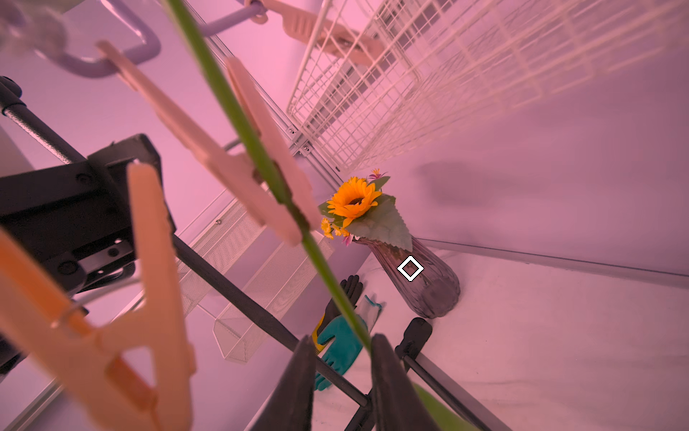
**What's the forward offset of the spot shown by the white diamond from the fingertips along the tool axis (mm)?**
262

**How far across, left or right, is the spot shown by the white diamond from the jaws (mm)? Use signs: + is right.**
115

